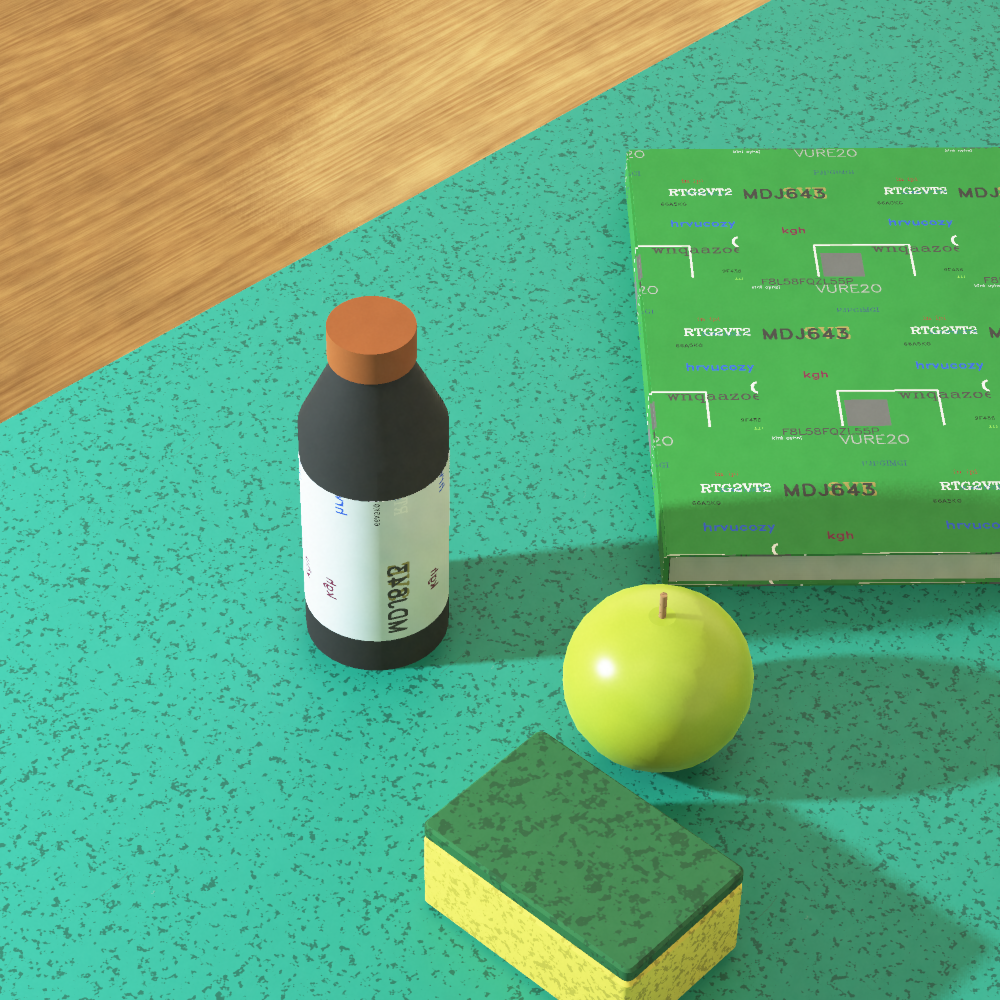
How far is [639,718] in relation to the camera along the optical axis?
3.325 ft

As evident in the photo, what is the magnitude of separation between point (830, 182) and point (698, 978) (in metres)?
0.409

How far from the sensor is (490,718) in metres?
1.069

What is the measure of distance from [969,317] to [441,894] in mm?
354

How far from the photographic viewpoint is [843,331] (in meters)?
1.198

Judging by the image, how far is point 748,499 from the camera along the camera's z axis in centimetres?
112.7

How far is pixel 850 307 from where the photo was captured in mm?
1208

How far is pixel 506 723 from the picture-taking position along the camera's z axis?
1.067m

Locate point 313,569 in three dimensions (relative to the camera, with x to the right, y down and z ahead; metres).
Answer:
(-0.065, 0.024, 1.066)

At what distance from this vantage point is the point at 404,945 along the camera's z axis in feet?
3.266

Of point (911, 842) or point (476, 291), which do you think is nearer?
point (911, 842)

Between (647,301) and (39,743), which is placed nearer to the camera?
(39,743)

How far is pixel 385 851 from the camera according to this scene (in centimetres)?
102.4

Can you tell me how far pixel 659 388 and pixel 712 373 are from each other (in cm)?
2.3

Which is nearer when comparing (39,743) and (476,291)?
(39,743)

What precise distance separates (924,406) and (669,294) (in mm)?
115

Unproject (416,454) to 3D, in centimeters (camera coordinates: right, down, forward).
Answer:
(-2.8, -1.5, 102.2)
